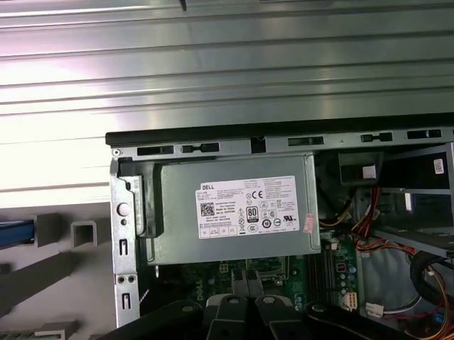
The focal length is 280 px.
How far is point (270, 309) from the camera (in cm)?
10.8
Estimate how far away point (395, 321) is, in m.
0.36
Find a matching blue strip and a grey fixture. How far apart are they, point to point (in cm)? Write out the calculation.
Matching blue strip: at (15, 232), depth ≈ 29.7 cm
Grey fixture: at (81, 234), depth ≈ 33.5 cm
Difference across the image ≈ 5.3 cm
Depth difference = 33.5 - 29.7 = 3.8 cm
Total distance = √(difference across the image² + depth difference²) = √(5.3² + 3.8²) = 6.5 cm
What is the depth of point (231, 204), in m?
0.21
